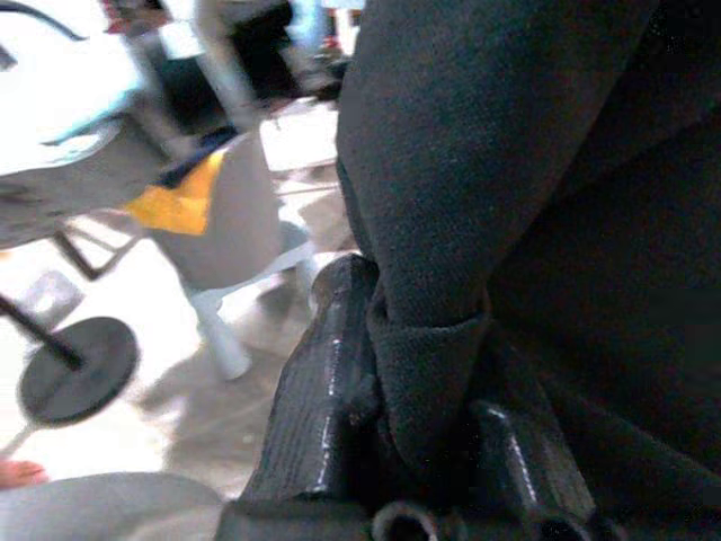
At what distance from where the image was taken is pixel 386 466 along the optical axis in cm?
6.0

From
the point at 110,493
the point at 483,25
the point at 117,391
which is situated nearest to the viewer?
the point at 483,25

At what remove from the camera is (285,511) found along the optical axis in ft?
0.20

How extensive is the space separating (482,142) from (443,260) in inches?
0.56

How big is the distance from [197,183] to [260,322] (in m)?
0.48

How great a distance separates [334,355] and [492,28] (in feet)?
0.15

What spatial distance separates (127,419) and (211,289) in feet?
1.22

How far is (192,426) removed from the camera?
94.0cm

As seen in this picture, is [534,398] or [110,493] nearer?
[534,398]

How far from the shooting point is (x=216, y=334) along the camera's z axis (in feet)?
3.00

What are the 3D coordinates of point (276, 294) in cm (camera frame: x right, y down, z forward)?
(-20.6, 7.3, 111.0)

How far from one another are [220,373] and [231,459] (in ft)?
0.58

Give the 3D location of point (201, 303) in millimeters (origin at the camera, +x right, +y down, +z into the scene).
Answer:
(-307, 74, 874)

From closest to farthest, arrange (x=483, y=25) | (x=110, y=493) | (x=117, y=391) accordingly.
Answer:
(x=483, y=25) → (x=110, y=493) → (x=117, y=391)

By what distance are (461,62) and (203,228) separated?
68.1 cm

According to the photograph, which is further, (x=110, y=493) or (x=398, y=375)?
(x=110, y=493)

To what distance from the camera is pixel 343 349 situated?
6.3 cm

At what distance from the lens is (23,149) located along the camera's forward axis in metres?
0.17

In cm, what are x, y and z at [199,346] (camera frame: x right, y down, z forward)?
(-37.1, 18.8, 105.0)

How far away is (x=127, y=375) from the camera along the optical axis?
102.4cm

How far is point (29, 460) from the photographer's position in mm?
936

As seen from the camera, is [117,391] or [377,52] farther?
[117,391]

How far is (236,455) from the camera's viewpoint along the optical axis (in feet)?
2.95
